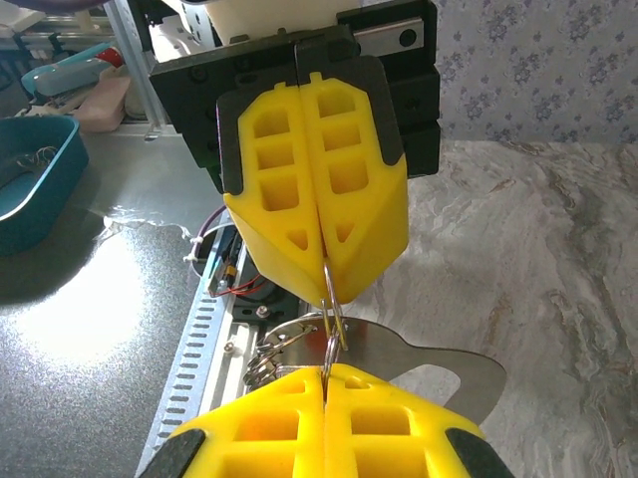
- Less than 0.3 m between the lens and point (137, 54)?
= Nope.
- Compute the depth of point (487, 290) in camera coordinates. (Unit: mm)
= 436
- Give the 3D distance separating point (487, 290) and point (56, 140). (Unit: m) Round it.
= 0.66
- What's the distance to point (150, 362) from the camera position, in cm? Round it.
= 39
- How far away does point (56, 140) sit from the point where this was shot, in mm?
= 603
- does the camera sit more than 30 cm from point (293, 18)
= Nope.
